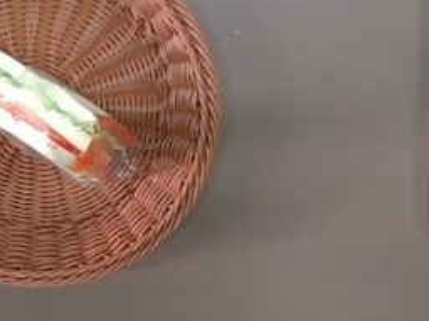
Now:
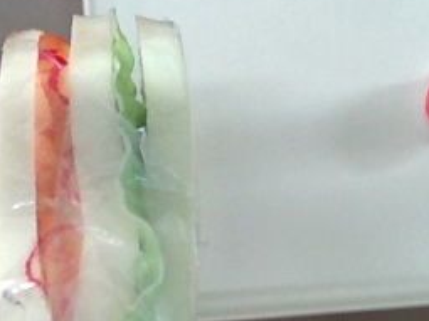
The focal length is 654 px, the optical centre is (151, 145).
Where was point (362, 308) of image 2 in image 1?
out of view
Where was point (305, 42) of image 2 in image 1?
out of view
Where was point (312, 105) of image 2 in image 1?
out of view
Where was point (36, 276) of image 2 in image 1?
out of view
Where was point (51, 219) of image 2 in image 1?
out of view
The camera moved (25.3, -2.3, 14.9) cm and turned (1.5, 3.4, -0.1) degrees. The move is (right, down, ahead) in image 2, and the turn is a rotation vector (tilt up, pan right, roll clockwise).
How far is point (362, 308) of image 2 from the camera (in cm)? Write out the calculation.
Same point in image 1: out of view, so can't triangulate
Depth ≈ 47.7 cm
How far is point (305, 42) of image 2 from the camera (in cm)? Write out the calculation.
Same point in image 1: out of view, so can't triangulate
Depth ≈ 43.2 cm
